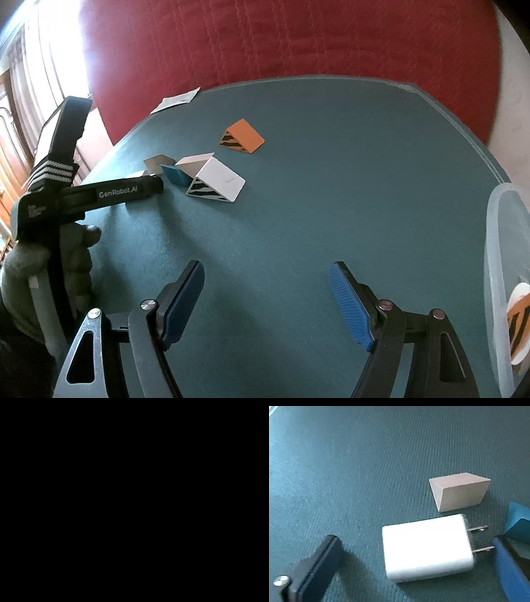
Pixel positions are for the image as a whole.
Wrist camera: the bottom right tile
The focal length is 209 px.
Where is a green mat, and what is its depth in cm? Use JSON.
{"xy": [348, 444], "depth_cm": 16.2}
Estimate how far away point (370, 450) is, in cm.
15.8
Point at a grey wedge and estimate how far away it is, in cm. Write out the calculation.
Location: (457, 492)
Edges: (458, 473), (464, 508)
Span in the image = sqrt((464 - 458)^2 + (508 - 473)^2) = 36 px
Real span: about 2.1 cm
Depth = focal length * real span / span in the image = 209 * 2.1 / 36 = 12.2 cm
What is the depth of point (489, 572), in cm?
10.2
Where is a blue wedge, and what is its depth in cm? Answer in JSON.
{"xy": [527, 524], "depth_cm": 9.9}
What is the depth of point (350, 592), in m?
0.10
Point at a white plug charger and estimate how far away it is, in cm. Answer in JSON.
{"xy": [428, 548], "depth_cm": 9.1}
